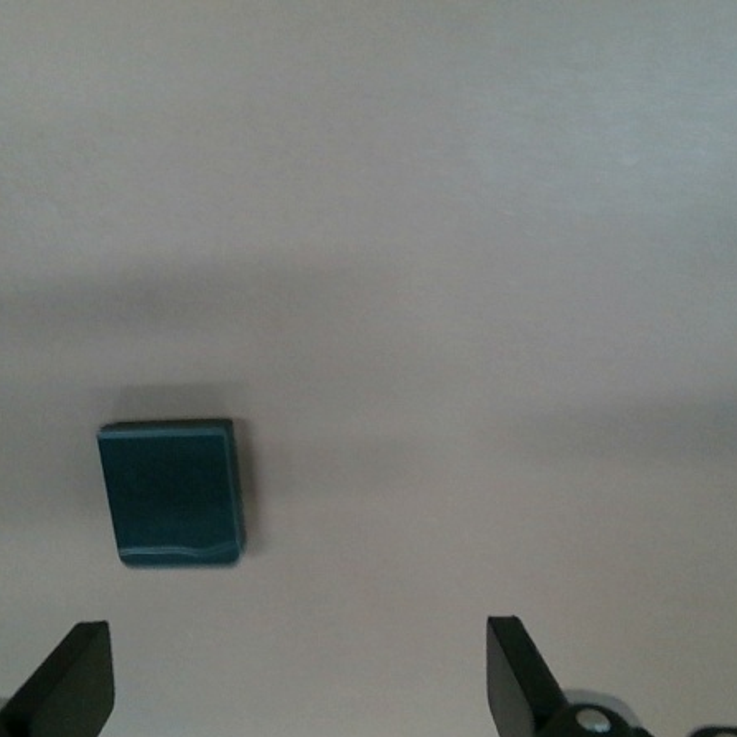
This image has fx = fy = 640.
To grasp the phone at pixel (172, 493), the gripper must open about 0.073 m.
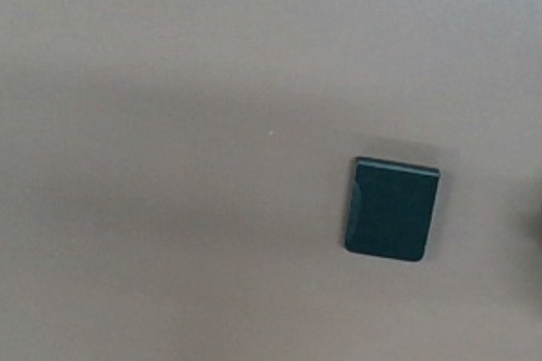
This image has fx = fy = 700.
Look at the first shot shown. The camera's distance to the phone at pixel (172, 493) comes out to 0.341 m.
